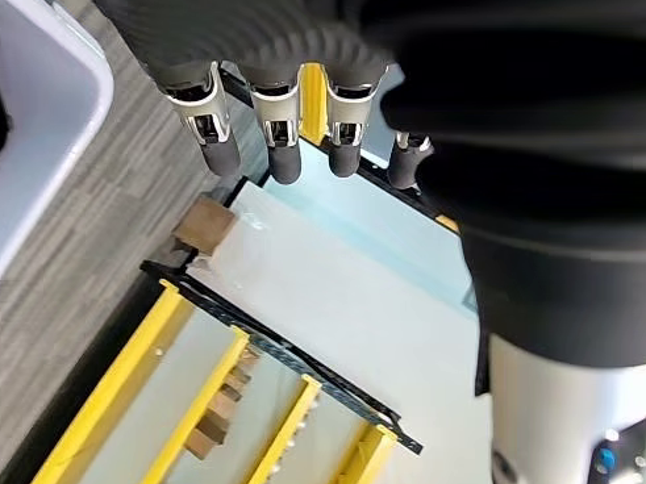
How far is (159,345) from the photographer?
166.8cm

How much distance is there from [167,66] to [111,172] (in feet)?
4.18

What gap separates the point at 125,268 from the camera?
1.54 metres

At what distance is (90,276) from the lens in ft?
4.43

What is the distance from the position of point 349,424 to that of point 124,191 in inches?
53.47

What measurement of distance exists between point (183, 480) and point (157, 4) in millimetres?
1949

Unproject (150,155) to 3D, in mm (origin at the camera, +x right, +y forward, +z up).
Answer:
(-571, 1359, 284)

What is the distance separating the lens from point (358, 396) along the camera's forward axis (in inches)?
70.93

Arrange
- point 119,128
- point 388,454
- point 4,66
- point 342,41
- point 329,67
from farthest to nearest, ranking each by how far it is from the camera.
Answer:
point 388,454 > point 119,128 > point 4,66 > point 329,67 > point 342,41

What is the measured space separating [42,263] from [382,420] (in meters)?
1.36

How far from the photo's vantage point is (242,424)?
5.592ft

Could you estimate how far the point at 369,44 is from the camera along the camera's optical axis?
69 millimetres

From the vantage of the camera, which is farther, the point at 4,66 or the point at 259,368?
the point at 259,368

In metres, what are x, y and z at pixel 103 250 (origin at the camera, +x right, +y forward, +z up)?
(-0.737, 1.357, -0.030)

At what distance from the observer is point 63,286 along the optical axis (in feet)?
4.10

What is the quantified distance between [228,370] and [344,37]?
5.546 ft

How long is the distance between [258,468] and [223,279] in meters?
0.83

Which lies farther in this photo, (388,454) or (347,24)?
(388,454)

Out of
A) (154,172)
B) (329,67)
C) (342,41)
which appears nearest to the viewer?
(342,41)

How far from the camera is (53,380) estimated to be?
142.0cm

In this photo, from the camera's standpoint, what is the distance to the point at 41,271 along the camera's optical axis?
1123 millimetres

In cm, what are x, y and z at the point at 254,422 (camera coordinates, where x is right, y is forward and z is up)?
(-29.2, 171.1, -77.1)

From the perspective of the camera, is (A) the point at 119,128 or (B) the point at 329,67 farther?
(A) the point at 119,128
